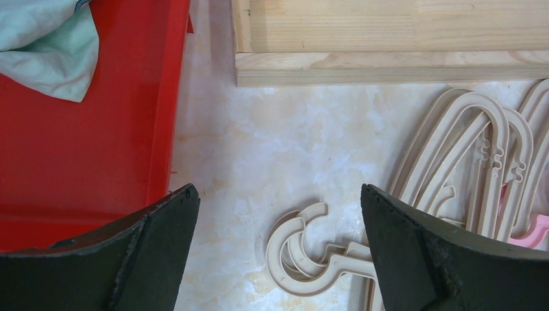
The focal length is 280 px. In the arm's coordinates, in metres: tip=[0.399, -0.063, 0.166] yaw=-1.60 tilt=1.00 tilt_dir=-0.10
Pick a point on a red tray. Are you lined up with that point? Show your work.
Red tray: pixel (86, 150)
Spot straight below the gripper: (264, 191)
Error right in the picture ~ -0.176 m
Error up in the picture ~ 0.040 m
Picture right, in the arm's axes = (cos(yaw), sin(yaw)) = (cos(-1.60), sin(-1.60)) = (-0.029, -1.000)
Picture up, in the arm's axes = (-sin(yaw), cos(yaw)) = (1.000, -0.029)
Move = error right * picture right + error up * picture up = -0.176 * (-0.029, -1.000) + 0.040 * (1.000, -0.029) = (0.045, 0.175) m
New position = tip + move = (0.399, -0.063) + (0.045, 0.175) = (0.444, 0.112) m
Length of the move = sqrt(0.045**2 + 0.175**2) = 0.181 m
Lined up (within 0.02 m)? 0.181 >= 0.02, so no
